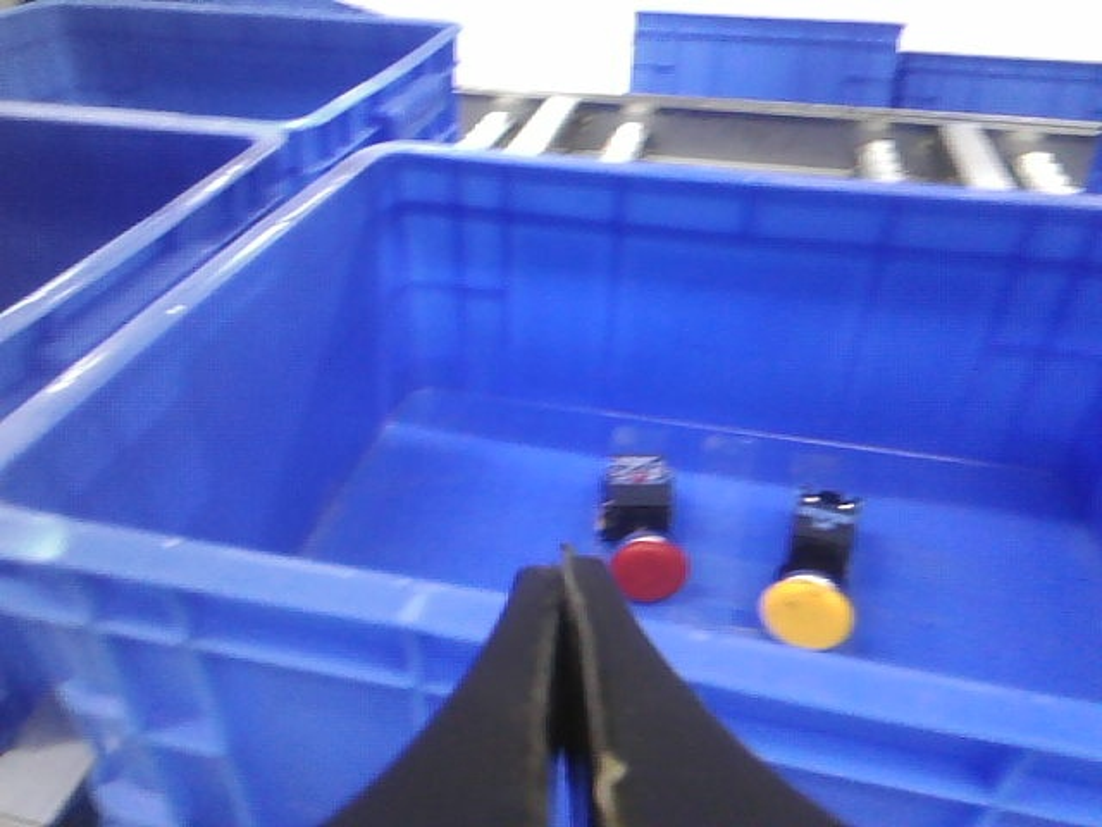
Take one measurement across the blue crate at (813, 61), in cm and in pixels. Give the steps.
Physical size ≈ 32.3 cm
Edges: (635, 51), (895, 65)
Size in the image = √((895 - 635)² + (65 - 51)²) = 260 px
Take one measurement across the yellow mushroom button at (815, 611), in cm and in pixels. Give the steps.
Physical size ≈ 3.8 cm
Edges: (760, 611), (853, 611)
Size in the image = 853 - 760 = 93 px
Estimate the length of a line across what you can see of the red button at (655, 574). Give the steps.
Physical size ≈ 3.1 cm
Edges: (626, 545), (672, 591)
Size in the image = √((672 - 626)² + (591 - 545)²) = 65 px
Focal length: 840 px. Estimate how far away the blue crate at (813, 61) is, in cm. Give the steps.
Distance from the camera = focal length · physical size / size in the image = 840 · 32.3 / 260 = 104.4 cm
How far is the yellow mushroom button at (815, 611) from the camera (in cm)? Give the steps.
Distance from the camera = focal length · physical size / size in the image = 840 · 3.8 / 93 = 34.3 cm
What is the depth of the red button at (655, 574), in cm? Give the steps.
Distance from the camera = focal length · physical size / size in the image = 840 · 3.1 / 65 = 40.1 cm
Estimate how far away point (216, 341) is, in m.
0.324
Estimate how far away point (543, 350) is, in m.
0.491
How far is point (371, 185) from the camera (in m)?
0.437
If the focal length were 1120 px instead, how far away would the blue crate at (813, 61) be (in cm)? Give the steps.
Distance from the camera = focal length · physical size / size in the image = 1120 · 32.3 / 260 = 139.1 cm
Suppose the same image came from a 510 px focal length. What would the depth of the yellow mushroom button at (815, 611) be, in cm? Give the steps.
Distance from the camera = focal length · physical size / size in the image = 510 · 3.8 / 93 = 20.8 cm
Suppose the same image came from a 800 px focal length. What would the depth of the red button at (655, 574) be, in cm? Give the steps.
Distance from the camera = focal length · physical size / size in the image = 800 · 3.1 / 65 = 38.2 cm
